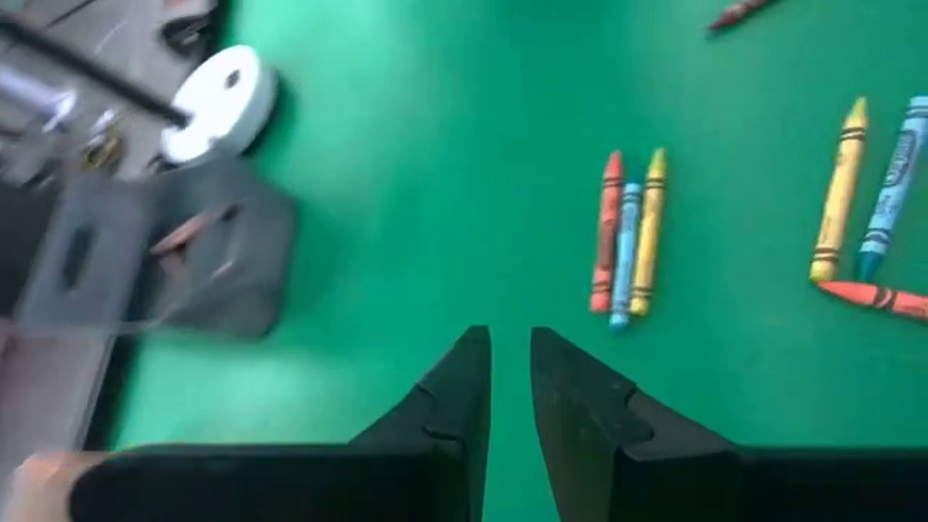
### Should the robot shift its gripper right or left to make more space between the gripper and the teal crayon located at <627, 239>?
left

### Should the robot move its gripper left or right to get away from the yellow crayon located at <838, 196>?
left

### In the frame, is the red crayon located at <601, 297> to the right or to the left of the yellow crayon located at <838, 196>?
left

